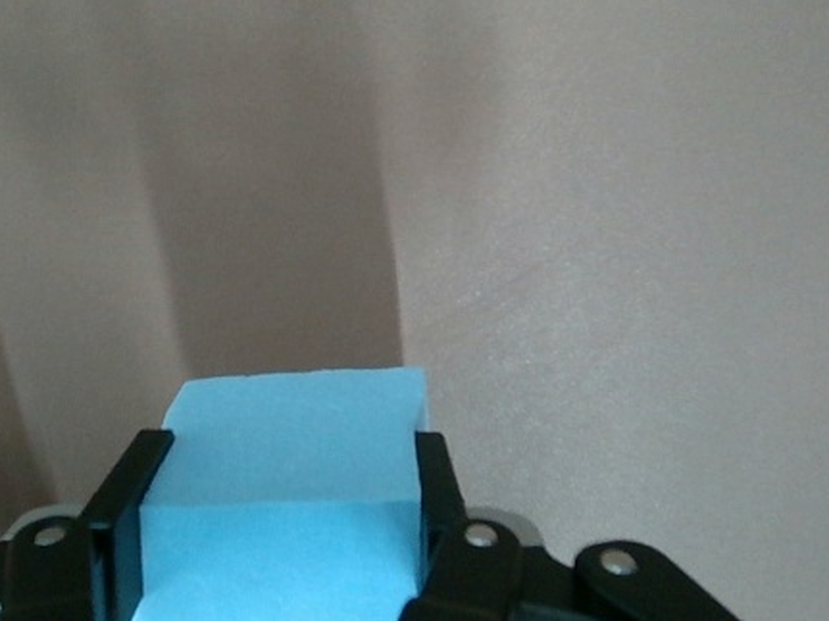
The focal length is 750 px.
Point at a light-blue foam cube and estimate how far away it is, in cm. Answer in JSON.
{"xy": [283, 506], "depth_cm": 12.7}
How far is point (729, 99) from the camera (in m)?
0.195
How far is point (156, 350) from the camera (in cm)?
23.2
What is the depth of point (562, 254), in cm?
21.1
